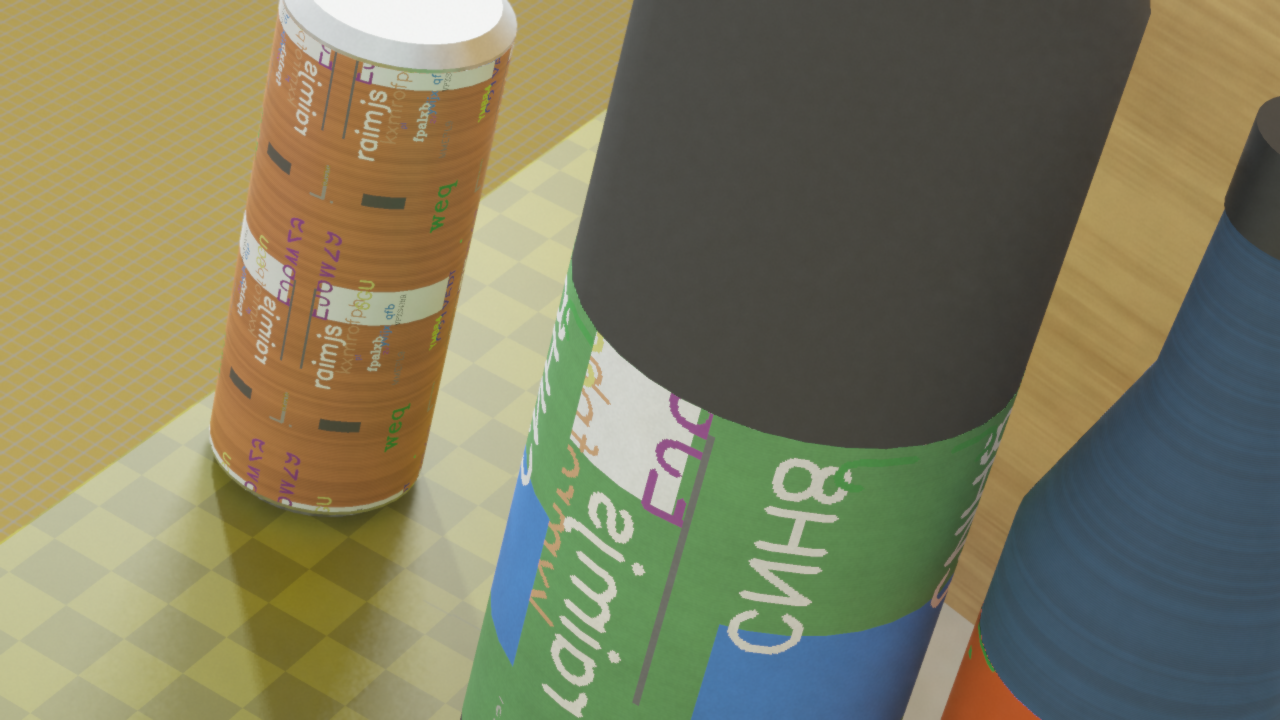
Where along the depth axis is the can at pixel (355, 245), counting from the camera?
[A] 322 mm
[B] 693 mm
[B]
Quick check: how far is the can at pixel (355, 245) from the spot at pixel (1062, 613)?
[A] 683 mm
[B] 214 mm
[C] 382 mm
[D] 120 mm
[B]
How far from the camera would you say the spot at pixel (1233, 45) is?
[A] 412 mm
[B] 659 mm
[B]
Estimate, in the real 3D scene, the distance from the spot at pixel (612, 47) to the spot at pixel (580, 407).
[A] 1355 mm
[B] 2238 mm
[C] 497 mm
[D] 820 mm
[B]
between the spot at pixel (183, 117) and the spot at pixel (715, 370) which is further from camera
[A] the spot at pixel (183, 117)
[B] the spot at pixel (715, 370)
[A]
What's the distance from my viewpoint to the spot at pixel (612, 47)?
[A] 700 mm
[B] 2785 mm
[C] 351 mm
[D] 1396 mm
[B]
